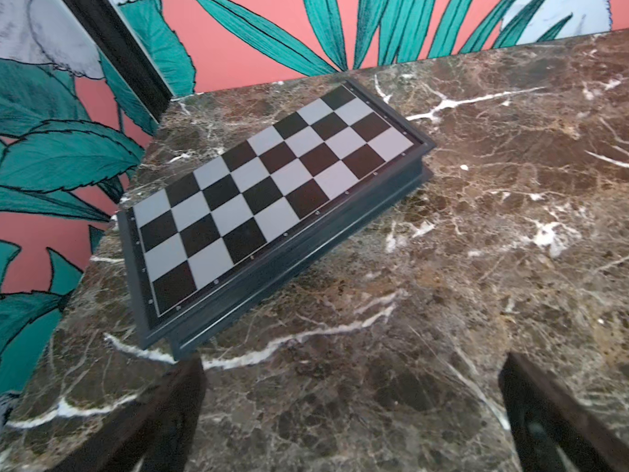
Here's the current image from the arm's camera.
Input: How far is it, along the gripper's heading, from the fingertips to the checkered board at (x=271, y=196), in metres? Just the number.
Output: 0.165
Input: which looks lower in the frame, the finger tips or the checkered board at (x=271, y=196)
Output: the finger tips
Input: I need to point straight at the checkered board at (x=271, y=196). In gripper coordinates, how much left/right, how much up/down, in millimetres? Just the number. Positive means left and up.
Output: 65, -27
